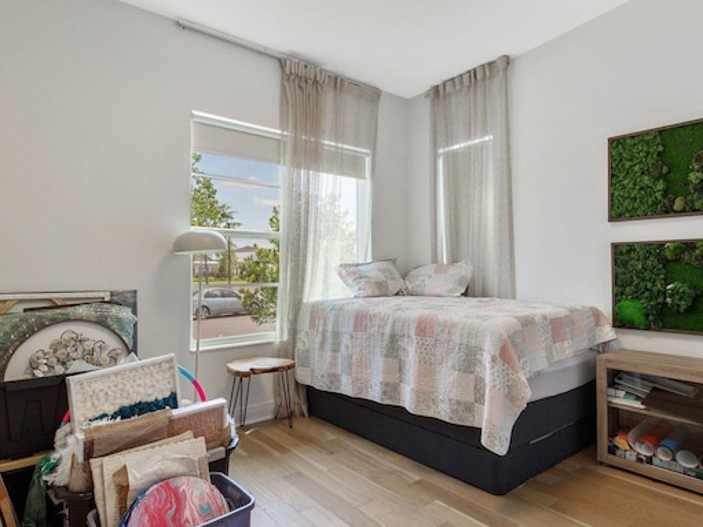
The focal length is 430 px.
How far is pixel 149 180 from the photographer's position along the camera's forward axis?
106 inches

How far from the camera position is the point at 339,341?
2.91 meters

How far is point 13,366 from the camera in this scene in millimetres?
1897

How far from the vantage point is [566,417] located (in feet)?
8.07

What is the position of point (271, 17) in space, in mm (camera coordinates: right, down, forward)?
(-521, -1596, 2780)

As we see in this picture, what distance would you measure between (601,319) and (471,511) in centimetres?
151

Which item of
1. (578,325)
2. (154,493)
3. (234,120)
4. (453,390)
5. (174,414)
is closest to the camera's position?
(154,493)

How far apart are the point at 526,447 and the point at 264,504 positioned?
1308mm

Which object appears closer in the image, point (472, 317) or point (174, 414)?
point (174, 414)

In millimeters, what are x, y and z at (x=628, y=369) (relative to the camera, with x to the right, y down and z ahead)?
(1473, 564, 2362)

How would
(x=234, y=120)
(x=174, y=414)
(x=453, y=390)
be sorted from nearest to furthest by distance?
(x=174, y=414), (x=453, y=390), (x=234, y=120)

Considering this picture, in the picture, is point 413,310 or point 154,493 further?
point 413,310

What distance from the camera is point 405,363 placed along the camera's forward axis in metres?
2.46

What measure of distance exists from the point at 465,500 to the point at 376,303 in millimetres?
1290

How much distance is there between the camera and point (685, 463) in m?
2.17

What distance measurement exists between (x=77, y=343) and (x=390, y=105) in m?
3.26

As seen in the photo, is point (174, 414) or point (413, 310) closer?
point (174, 414)

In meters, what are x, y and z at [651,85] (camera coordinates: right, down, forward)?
(1.82, -1.08, 2.67)

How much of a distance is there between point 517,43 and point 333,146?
5.13 ft

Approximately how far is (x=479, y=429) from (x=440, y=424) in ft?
0.79

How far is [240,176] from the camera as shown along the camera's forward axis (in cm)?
318

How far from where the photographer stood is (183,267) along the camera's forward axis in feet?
9.27
